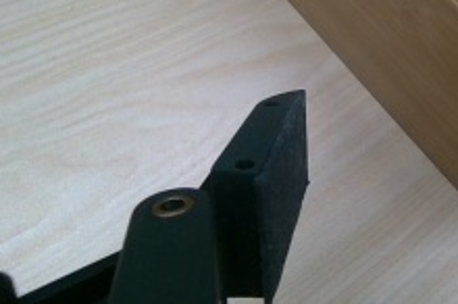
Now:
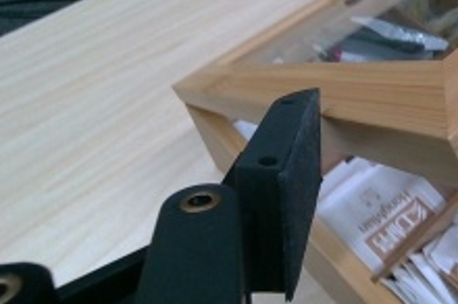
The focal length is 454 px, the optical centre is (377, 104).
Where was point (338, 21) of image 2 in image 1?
out of view
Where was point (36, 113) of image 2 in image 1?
out of view
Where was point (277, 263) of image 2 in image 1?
on the gripper
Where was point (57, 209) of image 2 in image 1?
out of view
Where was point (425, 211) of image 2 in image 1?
out of view
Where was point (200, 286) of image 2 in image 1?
on the gripper
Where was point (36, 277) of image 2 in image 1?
on the gripper
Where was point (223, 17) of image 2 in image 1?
out of view
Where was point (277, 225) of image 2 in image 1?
on the gripper
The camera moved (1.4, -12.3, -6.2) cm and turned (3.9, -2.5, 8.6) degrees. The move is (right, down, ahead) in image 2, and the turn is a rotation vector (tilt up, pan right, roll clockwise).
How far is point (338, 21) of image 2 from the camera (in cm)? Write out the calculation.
Same point in image 1: out of view, so can't triangulate
Estimated depth ≈ 29.2 cm
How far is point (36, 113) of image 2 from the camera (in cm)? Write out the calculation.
Same point in image 1: out of view, so can't triangulate
Estimated depth ≈ 34.5 cm
